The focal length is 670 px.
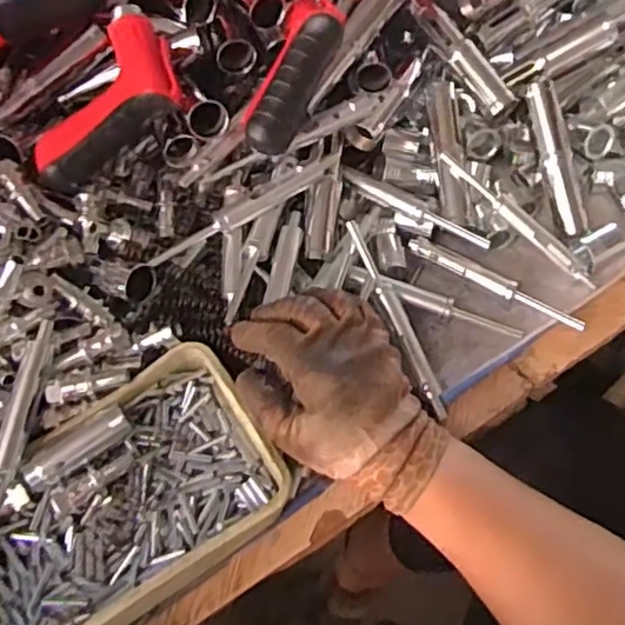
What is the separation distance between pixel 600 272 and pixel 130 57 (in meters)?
0.39

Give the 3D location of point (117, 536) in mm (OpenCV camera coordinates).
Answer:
(-123, 142, 442)

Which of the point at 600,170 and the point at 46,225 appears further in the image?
the point at 600,170

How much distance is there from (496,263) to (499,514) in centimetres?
20.4

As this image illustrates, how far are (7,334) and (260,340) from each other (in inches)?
6.77

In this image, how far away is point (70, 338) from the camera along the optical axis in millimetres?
478

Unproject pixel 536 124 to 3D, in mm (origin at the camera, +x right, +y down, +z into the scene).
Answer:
(181, -153, 524)

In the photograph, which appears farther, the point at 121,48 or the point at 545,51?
the point at 545,51

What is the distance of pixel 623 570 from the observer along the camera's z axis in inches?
15.40

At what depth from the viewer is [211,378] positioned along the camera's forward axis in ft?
1.58

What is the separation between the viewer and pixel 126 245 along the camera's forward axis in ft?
1.59

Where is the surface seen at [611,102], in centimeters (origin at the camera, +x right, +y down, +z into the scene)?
(25.2, -17.7, 54.1)

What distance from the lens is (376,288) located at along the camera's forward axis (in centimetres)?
48.3

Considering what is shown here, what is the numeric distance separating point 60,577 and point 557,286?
40.3cm

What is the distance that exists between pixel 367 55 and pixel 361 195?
112 mm

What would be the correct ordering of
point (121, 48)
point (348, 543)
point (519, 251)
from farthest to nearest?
point (348, 543) → point (519, 251) → point (121, 48)

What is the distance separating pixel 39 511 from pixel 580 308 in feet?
1.33

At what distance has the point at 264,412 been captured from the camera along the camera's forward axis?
0.42m

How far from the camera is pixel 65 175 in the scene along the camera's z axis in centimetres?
48.1

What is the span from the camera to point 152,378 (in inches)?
18.69

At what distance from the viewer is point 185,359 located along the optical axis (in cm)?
48.1

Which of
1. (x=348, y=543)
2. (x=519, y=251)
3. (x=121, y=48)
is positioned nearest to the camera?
(x=121, y=48)

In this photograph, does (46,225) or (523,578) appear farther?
(46,225)
